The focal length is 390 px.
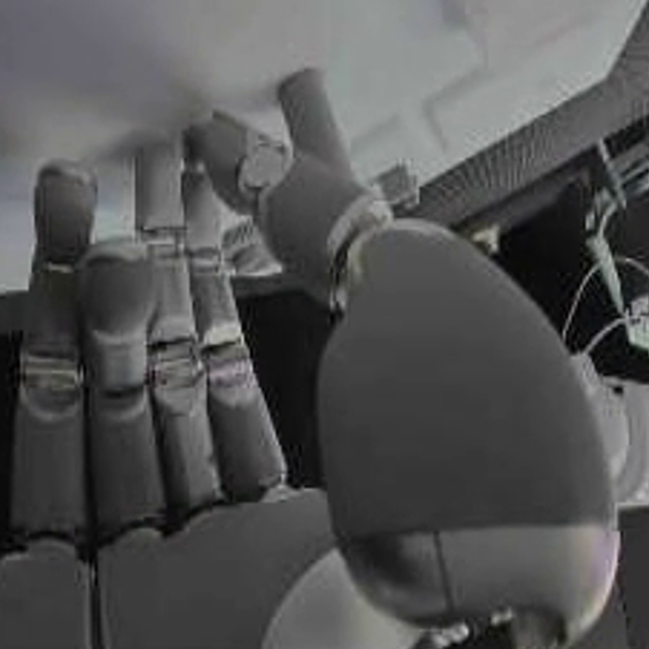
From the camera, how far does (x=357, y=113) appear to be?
0.17 metres

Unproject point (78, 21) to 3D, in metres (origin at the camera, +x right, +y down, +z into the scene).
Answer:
(-0.054, -0.052, 0.063)

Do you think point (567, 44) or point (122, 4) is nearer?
point (122, 4)

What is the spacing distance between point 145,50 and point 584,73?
1.024ft

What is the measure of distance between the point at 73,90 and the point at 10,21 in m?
0.03

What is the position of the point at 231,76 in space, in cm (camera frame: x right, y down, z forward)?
(-2.7, -5.9, 10.3)

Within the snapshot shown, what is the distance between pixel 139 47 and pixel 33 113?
0.03m

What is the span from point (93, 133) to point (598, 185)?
1.43m

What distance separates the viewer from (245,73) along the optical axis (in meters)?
0.10

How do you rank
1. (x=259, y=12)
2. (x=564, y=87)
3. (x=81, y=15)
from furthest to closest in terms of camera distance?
(x=564, y=87) → (x=259, y=12) → (x=81, y=15)

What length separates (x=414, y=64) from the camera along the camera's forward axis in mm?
151

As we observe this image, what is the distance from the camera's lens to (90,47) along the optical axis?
7.1cm

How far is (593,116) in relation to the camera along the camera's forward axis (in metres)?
0.39

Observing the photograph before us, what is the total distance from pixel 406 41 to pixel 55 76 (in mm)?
123

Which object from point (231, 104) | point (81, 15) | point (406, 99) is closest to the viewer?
point (81, 15)

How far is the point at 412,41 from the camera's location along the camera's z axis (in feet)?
0.44

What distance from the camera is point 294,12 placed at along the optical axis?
0.306 ft

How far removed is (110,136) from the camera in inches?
4.04

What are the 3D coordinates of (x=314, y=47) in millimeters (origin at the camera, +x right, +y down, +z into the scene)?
(-2, -70, 110)

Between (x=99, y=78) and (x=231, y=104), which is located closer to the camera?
(x=99, y=78)

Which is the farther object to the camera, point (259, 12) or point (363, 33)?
point (363, 33)

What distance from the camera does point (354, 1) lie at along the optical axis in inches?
3.98

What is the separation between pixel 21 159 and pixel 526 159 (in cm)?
53.9
